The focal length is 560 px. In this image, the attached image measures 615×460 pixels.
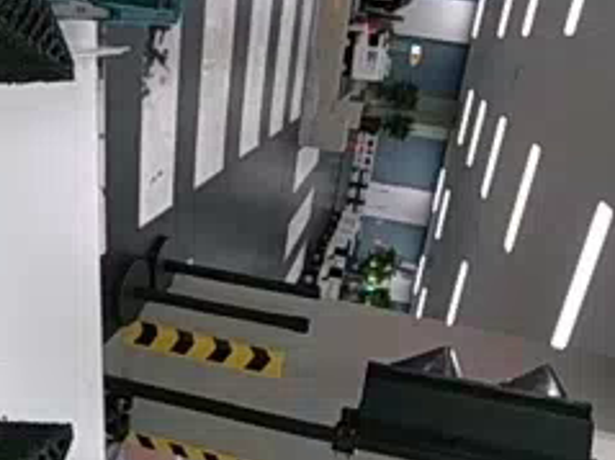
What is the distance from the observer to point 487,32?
461.90 inches

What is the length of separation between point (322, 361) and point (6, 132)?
2342 millimetres

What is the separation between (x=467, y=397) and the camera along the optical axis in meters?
1.774

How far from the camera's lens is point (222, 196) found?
3985 millimetres

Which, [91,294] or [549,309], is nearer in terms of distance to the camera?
[91,294]

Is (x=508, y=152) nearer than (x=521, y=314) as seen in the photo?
No

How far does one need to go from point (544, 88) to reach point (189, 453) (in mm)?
5617

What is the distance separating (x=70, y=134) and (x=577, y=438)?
1.721 m

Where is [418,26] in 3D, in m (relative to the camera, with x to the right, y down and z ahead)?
(2.757, -5.088, 14.264)

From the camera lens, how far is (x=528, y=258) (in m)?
5.690

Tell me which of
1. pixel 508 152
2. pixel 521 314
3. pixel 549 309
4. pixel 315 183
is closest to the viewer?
pixel 549 309

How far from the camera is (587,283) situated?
409.8 centimetres

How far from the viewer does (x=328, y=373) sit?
2.615 m

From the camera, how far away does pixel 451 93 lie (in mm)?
14442

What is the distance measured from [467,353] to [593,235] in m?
1.804

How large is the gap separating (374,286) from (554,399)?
9429 millimetres

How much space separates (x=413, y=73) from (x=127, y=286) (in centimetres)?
1314.1

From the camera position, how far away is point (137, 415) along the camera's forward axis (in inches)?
111.38

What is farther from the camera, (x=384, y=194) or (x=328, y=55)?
(x=384, y=194)

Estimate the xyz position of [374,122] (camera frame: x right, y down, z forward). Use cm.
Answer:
(172.5, -280.1, 1471.1)

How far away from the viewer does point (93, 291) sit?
74.8cm

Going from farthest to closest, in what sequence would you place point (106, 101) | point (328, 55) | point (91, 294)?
point (328, 55) > point (106, 101) > point (91, 294)

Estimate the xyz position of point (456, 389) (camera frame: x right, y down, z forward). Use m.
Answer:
(0.477, 0.513, 1.785)
